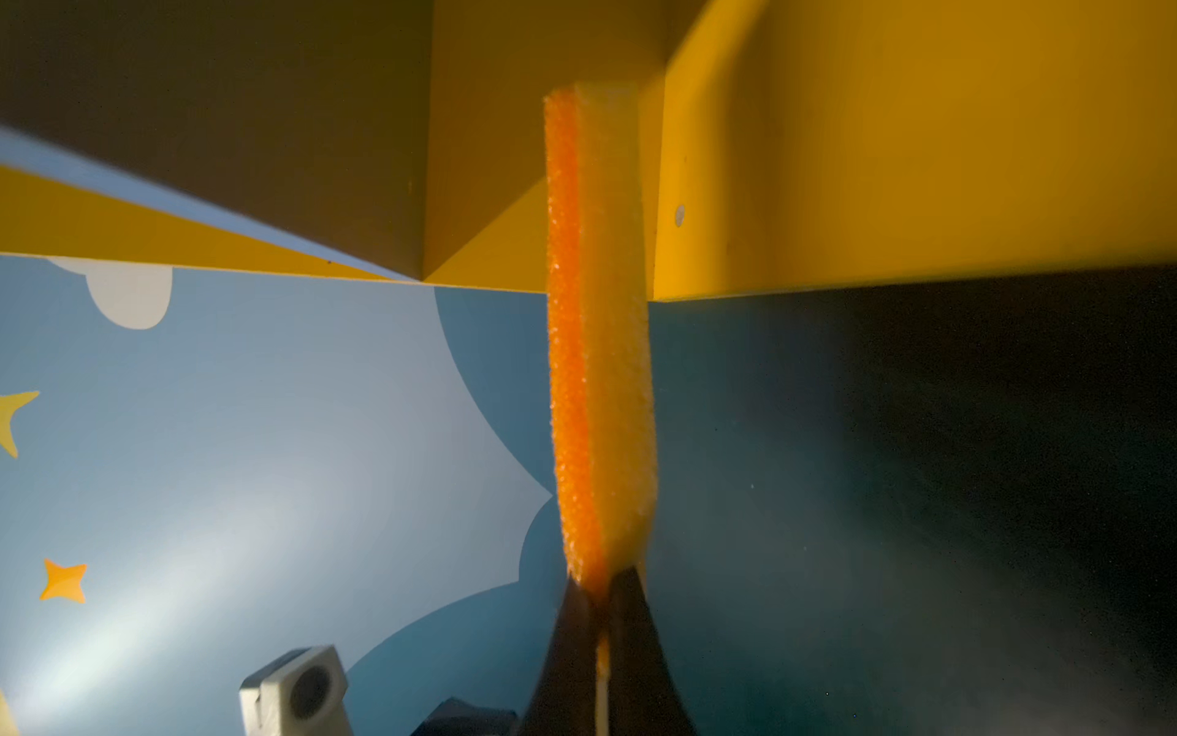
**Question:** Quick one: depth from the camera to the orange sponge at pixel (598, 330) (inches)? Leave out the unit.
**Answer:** 3.4

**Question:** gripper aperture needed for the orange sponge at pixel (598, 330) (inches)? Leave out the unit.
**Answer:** 0.8

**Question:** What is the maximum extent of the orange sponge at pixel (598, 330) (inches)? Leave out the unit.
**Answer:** 3.8

